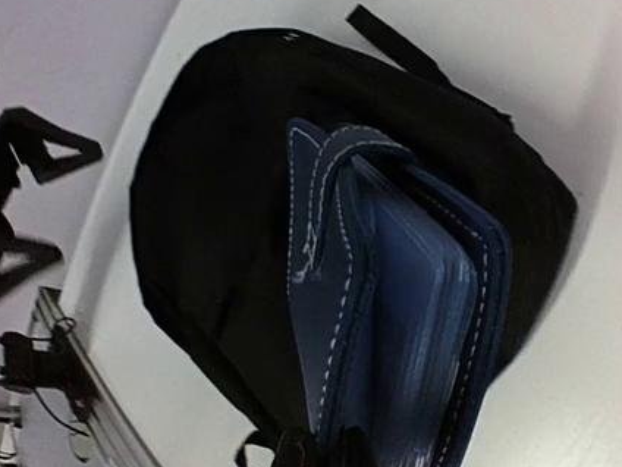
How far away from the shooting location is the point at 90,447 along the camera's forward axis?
707mm

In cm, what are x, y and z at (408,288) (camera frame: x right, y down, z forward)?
(2.0, 1.1, 10.1)

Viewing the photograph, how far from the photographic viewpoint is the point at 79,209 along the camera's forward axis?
87.1 centimetres

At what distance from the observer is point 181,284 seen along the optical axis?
49.5 centimetres

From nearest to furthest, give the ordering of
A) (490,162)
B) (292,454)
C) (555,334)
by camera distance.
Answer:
(292,454)
(490,162)
(555,334)

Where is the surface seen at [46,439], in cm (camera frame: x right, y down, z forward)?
(-50.1, 39.7, 82.0)

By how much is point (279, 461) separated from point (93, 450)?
0.764 meters

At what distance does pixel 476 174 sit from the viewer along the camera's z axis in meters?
0.275

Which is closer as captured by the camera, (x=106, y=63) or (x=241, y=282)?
(x=241, y=282)

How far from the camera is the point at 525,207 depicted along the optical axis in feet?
0.877

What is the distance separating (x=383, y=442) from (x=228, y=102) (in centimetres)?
41.8

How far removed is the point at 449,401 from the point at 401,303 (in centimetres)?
2.5

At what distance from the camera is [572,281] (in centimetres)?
33.6

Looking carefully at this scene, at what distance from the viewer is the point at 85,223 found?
0.870 metres

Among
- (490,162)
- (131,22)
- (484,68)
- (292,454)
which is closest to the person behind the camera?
(292,454)

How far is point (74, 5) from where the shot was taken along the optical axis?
0.713 meters

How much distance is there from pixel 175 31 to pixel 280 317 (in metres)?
0.640

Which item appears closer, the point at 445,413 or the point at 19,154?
the point at 445,413

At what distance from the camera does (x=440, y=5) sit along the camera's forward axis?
458 millimetres

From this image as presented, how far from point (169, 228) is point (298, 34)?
9.33 inches

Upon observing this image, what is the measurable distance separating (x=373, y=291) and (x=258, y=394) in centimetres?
31.3

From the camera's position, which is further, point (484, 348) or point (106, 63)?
point (106, 63)

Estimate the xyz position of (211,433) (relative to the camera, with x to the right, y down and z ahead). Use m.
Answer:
(-0.115, 0.232, 0.549)
